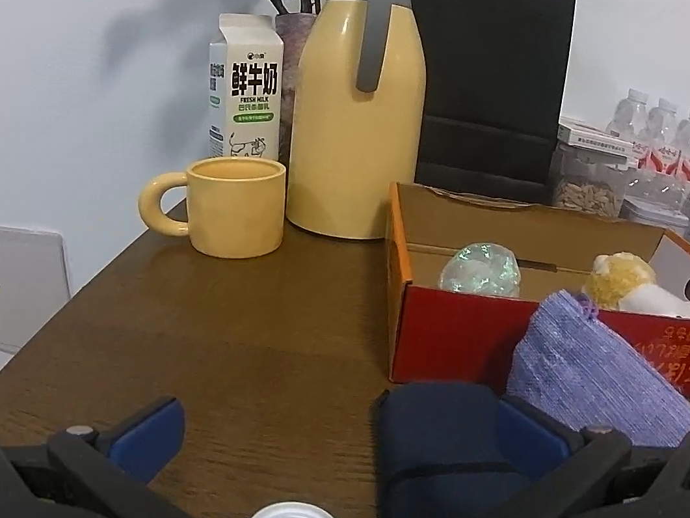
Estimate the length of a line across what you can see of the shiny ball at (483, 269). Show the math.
Real size: about 5.6 cm
Edges: (447, 264), (520, 274)
Apparent size = sqrt((520 - 447)^2 + (274 - 264)^2) = 74 px
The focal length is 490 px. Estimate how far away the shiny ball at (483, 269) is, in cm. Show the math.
Distance from the camera = focal length * real size / apparent size = 490 * 5.6 / 74 = 37.1 cm
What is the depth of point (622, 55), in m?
0.61
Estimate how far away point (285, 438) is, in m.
0.25
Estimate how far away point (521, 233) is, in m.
0.48
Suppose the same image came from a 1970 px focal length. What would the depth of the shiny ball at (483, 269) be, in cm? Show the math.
Distance from the camera = focal length * real size / apparent size = 1970 * 5.6 / 74 = 149.1 cm
